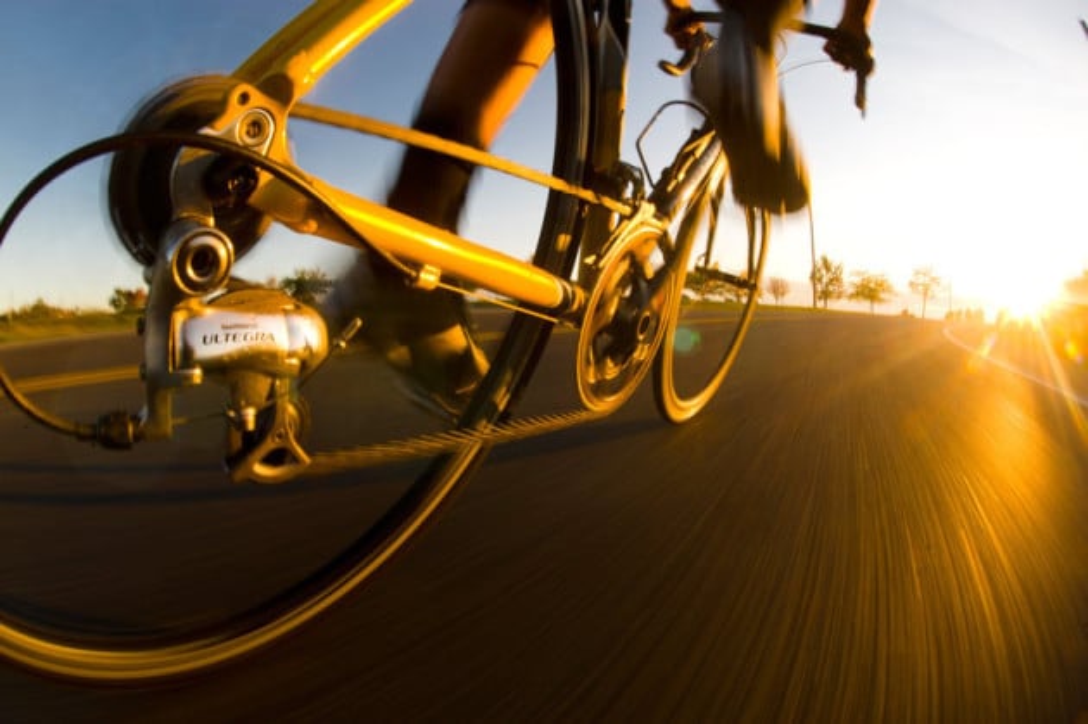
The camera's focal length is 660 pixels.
Query: how long the brake lever at (850, 57) is (millimetres)? Number only.
Result: 155
Query: Length of the chainring at (624, 317) (millimetres)? Number only.
Result: 243
Query: which is deeper the chainring at (624, 317) or the brake lever at (850, 57)
Result: brake lever
